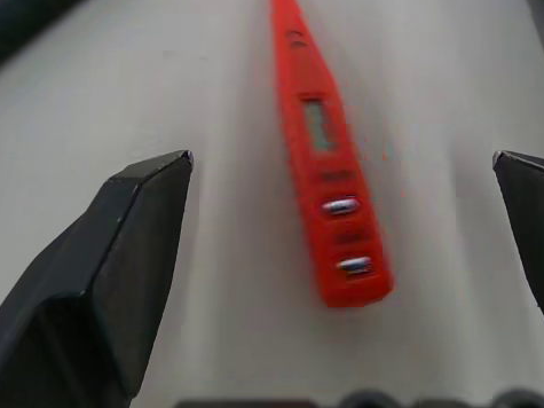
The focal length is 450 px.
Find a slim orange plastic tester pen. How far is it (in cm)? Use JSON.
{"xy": [321, 194], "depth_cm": 11.1}
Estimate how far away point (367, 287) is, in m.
0.10
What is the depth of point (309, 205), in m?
0.11
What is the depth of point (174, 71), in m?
0.13
